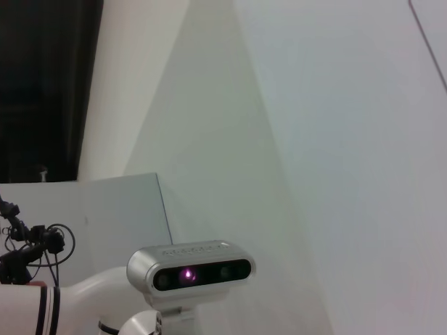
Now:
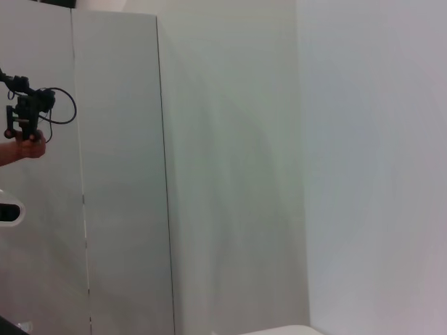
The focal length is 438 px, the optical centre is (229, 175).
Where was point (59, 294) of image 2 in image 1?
out of view
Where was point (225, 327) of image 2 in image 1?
out of view
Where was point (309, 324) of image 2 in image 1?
out of view
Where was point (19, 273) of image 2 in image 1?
out of view
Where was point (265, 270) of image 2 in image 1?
out of view
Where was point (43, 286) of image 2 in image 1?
out of view
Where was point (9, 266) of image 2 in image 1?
out of view
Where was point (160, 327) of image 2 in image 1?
out of view
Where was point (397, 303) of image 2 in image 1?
out of view
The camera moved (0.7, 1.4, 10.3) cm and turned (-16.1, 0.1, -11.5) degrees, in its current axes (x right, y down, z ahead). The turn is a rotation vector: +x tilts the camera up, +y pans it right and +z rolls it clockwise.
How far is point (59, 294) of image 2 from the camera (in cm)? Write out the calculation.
In image 1: out of view, so can't triangulate
Estimated depth ≈ 150.4 cm
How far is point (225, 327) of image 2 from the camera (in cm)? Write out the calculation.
In image 1: out of view, so can't triangulate
Estimated depth ≈ 118.7 cm
